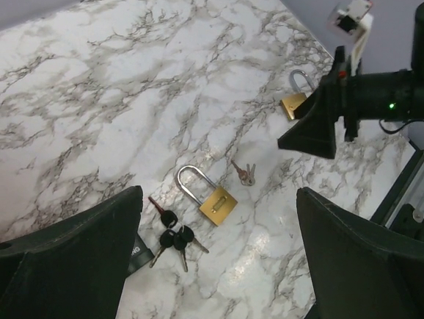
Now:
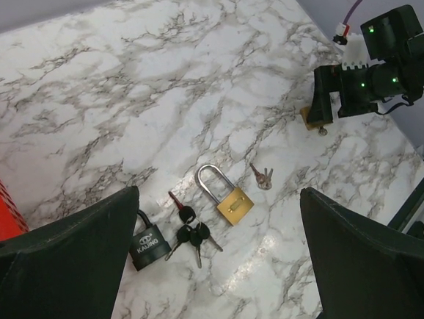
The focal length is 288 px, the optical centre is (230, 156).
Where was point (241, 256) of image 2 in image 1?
[228, 256]
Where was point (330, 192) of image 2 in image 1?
[316, 182]
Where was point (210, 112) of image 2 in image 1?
[187, 112]
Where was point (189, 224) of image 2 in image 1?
[172, 228]
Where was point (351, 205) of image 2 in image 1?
[337, 194]
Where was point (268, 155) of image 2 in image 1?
[249, 150]
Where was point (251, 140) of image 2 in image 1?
[231, 137]
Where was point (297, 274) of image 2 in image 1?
[287, 269]
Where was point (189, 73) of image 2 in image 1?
[162, 72]
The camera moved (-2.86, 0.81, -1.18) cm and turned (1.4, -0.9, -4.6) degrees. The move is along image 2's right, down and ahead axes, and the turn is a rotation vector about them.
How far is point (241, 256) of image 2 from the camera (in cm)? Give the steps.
Match in image 1: (228, 256)
Lens distortion: small
With the camera's turn undone = (228, 256) rotated by (-1.4, 0.9, 4.6) degrees = (224, 264)
Parallax in x = 224 − 241 = -17 px
Pixels from centre = 224 − 230 = -6 px
Depth = (focal length × move right − pixels from centre × move ahead) ÷ parallax = (288 × (-2.86) − (-6) × (-1.18)) ÷ (-17) = (-823.68 − 7.08) ÷ (-17) = -830.76 ÷ (-17) = 48.9 cm
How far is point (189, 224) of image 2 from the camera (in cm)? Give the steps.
Match in image 1: (172, 228)
Lens distortion: small
With the camera's turn undone = (172, 228) rotated by (-1.4, 0.9, 4.6) degrees = (170, 231)
Parallax in x = 170 − 189 = -19 px
Pixels from centre = 170 − 230 = -60 px
Depth = (focal length × move right − pixels from centre × move ahead) ÷ parallax = (288 × (-2.86) − (-60) × (-1.18)) ÷ (-19) = (-823.68 − 70.8) ÷ (-19) = -894.48 ÷ (-19) = 47.1 cm
